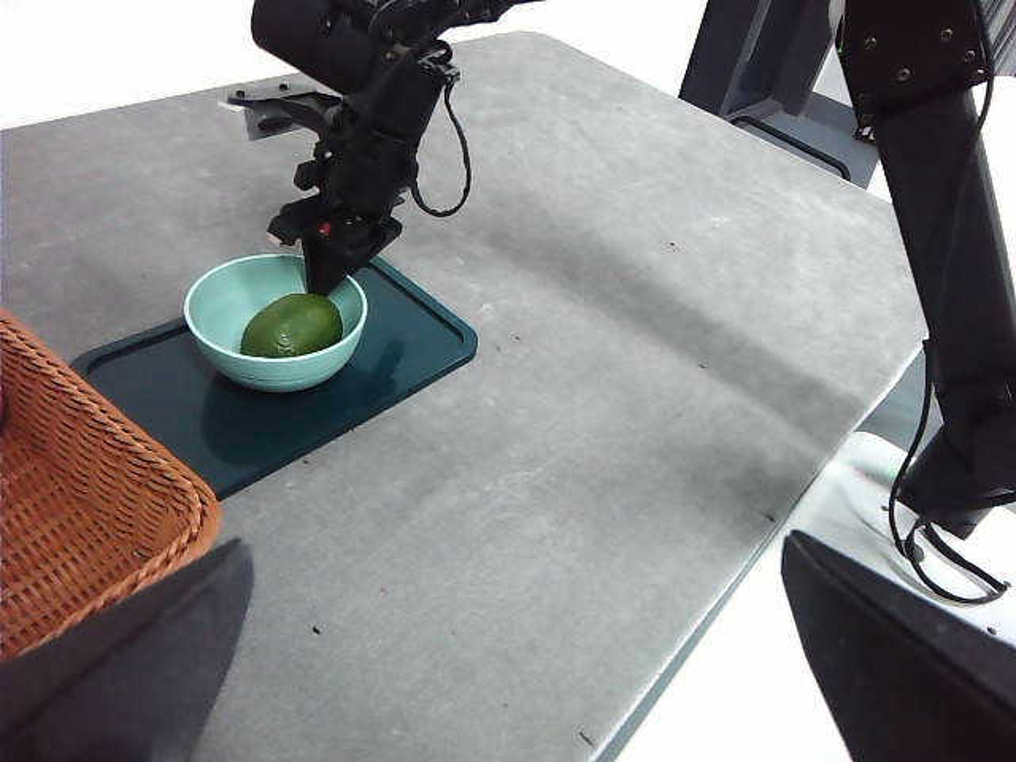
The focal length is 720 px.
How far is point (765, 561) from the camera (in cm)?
50.5
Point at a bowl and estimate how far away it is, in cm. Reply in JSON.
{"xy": [238, 289], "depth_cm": 54.4}
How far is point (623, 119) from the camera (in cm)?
102.1
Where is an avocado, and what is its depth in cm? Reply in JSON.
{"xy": [302, 324], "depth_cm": 52.5}
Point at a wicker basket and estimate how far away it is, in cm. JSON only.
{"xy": [103, 515], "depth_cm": 42.5}
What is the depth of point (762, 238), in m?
0.842
